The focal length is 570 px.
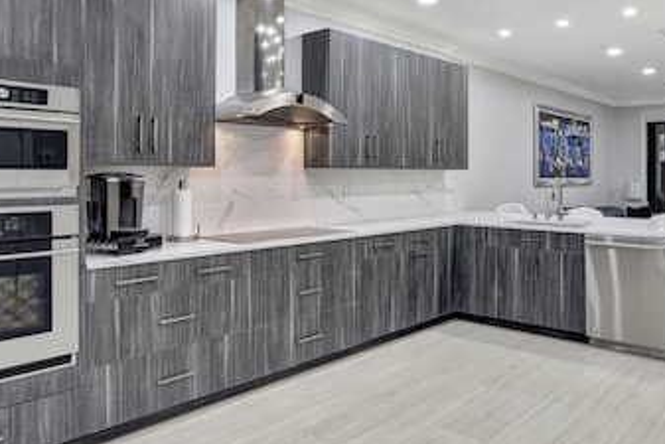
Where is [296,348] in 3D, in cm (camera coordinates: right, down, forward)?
(-18, 75, 362)

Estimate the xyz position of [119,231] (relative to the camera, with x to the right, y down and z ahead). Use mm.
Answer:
(-1068, 38, 3269)

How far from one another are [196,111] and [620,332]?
10.3 ft

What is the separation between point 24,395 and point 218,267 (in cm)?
96

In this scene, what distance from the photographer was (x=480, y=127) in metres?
6.25

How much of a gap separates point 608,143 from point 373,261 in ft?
24.0

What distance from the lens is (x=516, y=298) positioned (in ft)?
14.4

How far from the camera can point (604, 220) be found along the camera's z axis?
14.6 feet

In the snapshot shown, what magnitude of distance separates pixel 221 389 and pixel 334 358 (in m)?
0.84

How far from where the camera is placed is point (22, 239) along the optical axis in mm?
2669

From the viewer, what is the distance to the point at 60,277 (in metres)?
2.76

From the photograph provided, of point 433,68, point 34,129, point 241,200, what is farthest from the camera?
point 433,68

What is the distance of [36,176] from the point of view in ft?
8.81

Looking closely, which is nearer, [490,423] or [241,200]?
[490,423]

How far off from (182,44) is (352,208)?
200 cm

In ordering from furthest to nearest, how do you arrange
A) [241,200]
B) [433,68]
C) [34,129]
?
[433,68]
[241,200]
[34,129]

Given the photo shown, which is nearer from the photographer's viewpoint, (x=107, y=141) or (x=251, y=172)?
(x=107, y=141)

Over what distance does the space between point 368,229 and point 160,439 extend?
185 cm

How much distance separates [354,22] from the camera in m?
4.76

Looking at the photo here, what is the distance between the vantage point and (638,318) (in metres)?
3.69

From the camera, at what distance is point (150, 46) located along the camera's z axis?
10.8ft

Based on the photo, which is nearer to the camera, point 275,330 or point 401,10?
point 275,330

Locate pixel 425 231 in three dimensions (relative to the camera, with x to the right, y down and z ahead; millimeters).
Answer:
(746, 74, 4457)
